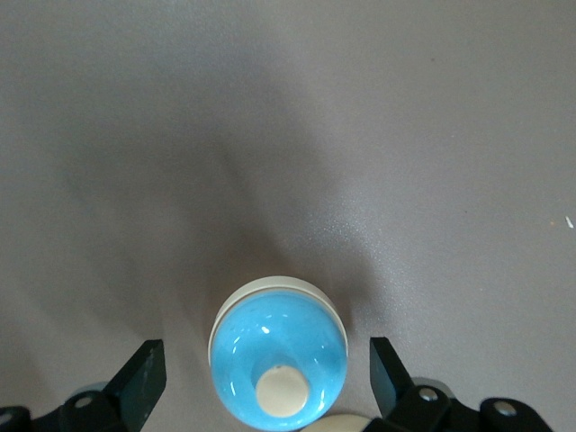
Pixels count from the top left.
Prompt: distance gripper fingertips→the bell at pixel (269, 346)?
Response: About 3.7 cm.

